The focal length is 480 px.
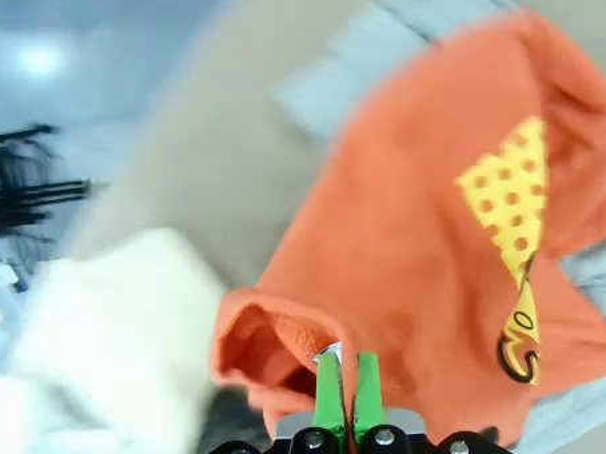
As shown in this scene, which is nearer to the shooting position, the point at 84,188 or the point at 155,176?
the point at 155,176

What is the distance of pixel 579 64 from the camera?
21.9 centimetres

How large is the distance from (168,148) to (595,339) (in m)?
0.357

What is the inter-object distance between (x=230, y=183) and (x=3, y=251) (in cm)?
167.4

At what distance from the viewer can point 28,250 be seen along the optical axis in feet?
5.219

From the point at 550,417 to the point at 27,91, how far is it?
175.9 centimetres

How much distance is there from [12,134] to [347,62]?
53.32 inches

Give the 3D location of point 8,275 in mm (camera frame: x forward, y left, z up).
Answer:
(1512, 1066, -171)

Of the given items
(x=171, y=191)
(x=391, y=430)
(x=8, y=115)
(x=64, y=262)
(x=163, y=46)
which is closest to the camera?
(x=391, y=430)

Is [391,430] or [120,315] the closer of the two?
[391,430]

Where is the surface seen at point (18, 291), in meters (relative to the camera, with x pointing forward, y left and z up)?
(1.517, 1.029, -0.227)

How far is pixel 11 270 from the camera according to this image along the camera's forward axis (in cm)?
153.1

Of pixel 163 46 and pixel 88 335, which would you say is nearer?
pixel 88 335

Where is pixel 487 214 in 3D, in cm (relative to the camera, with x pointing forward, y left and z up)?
(21.8, -8.8, 0.6)

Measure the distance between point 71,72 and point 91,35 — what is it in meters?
0.141

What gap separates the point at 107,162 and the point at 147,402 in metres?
1.286

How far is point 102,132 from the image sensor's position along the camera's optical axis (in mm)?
1405

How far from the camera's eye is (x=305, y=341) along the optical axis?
159 mm

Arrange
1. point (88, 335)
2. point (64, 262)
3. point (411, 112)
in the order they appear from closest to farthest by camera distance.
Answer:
point (411, 112)
point (88, 335)
point (64, 262)

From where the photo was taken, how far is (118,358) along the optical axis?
28.6 centimetres

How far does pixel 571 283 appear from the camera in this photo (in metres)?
0.286

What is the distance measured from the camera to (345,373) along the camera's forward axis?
0.446 ft

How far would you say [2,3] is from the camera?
144.9 centimetres
